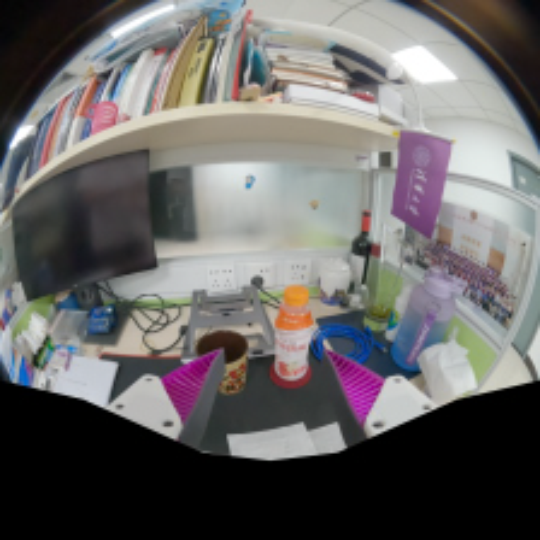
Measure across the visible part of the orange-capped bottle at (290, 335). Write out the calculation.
Real span ≈ 5.5 cm
Edges: (275, 335), (309, 337)
Span in pixels = √((309 − 275)² + (337 − 335)²) = 34 px
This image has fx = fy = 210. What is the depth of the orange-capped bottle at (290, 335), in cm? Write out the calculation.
Depth = focal length × real span ÷ span in pixels = 210 × 5.5 ÷ 34 = 34.0 cm
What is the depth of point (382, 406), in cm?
6.7
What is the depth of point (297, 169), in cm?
55.0
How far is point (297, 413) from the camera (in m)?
0.30
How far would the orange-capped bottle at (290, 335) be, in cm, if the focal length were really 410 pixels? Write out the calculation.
Depth = focal length × real span ÷ span in pixels = 410 × 5.5 ÷ 34 = 66.3 cm
